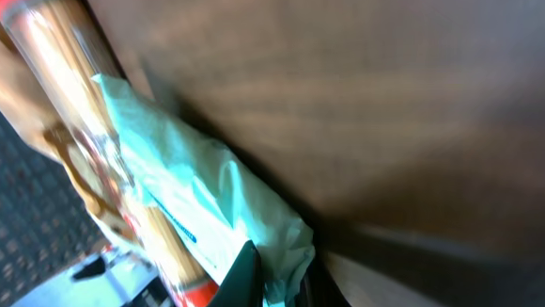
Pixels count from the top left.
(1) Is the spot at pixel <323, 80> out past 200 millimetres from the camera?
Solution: Nope
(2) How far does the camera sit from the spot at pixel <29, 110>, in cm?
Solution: Roughly 19.9 centimetres
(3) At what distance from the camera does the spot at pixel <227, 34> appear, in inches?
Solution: Roughly 3.5 inches
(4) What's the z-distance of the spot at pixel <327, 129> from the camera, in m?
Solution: Roughly 0.076 metres
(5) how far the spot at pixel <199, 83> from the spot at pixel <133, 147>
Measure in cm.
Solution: Roughly 3.3 centimetres
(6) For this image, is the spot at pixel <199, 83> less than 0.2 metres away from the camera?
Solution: Yep
